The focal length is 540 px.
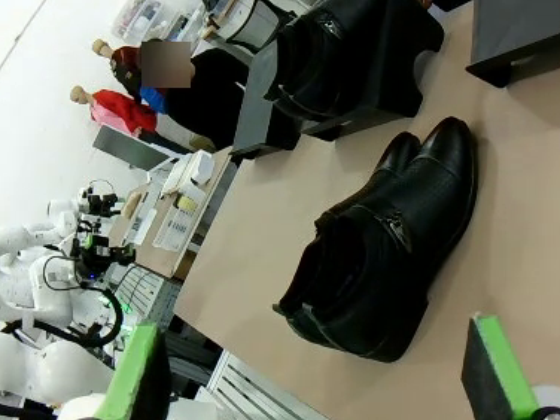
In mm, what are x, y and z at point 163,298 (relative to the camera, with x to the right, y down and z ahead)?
(-475, 362, 2139)

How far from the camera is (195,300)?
1145 millimetres

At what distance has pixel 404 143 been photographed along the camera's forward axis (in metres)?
0.618

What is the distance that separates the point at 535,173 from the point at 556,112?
0.067 m

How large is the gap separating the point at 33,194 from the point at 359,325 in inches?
187.82

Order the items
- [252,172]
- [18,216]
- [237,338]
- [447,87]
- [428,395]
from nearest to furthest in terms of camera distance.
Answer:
[428,395] < [447,87] < [237,338] < [252,172] < [18,216]

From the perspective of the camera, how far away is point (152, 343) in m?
0.141

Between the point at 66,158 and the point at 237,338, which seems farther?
the point at 66,158

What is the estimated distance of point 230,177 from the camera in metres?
2.298

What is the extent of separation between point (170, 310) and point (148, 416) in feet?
6.928

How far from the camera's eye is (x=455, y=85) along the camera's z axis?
650 millimetres

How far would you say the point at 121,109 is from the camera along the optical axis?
15.440ft

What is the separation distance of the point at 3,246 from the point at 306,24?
1761 mm

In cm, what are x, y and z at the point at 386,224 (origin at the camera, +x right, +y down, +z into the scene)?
(9.9, 1.4, 49.5)

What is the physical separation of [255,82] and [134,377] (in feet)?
3.674

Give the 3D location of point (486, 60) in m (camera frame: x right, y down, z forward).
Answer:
(0.206, -0.149, 0.498)

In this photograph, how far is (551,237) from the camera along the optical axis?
40.7 cm

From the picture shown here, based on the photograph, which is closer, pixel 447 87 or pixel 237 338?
pixel 447 87

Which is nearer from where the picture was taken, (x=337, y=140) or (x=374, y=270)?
(x=374, y=270)

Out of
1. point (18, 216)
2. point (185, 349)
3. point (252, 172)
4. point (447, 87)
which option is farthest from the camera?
point (18, 216)

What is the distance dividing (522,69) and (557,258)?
0.248m

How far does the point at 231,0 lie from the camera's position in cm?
415.2

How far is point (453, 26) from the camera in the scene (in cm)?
72.3
